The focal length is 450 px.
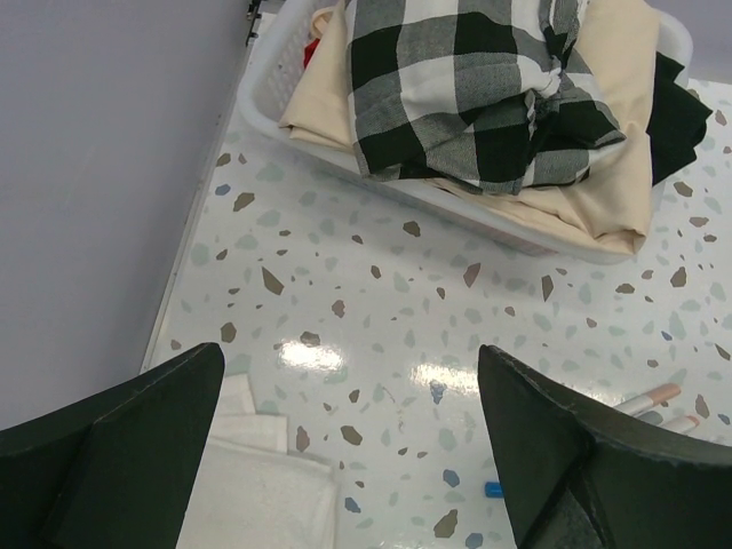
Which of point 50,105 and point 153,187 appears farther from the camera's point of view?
point 153,187

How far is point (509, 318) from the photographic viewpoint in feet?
1.391

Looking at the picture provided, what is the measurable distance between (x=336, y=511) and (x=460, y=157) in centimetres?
30.1

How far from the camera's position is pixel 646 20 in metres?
0.383

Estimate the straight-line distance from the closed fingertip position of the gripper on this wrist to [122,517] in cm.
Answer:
7.7

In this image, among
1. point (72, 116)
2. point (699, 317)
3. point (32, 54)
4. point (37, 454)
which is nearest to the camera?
point (37, 454)

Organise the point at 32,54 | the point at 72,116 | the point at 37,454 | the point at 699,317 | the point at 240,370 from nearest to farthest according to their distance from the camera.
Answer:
the point at 37,454 → the point at 32,54 → the point at 72,116 → the point at 240,370 → the point at 699,317

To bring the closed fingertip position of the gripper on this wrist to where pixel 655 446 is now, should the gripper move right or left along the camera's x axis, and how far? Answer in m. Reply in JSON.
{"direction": "right", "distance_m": 0.051}

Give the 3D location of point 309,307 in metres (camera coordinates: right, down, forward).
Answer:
(-0.060, 0.027, 0.421)

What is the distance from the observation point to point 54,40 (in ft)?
0.918

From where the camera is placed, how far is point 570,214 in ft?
1.066

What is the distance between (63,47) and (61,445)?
0.320m

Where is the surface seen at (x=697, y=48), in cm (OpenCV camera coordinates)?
(38.2, -27.1, 52.0)

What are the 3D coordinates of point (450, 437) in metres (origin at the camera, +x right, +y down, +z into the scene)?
(0.067, 0.140, 0.390)

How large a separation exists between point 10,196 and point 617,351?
489 mm

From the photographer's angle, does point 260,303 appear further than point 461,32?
Yes

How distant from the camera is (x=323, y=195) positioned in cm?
45.6

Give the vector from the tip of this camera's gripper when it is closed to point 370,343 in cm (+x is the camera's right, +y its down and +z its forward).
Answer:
(0.5, 3.6, 26.4)

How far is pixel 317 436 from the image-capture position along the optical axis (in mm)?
387

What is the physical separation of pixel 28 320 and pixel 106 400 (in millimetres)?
269

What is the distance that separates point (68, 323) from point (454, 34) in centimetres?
34.7

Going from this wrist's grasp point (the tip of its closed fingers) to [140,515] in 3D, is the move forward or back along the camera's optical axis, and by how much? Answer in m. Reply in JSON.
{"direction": "back", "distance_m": 0.055}

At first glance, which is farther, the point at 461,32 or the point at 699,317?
the point at 699,317

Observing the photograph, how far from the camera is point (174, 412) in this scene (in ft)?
0.360

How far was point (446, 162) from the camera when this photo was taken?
31.4 centimetres

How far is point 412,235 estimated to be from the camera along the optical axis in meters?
0.446
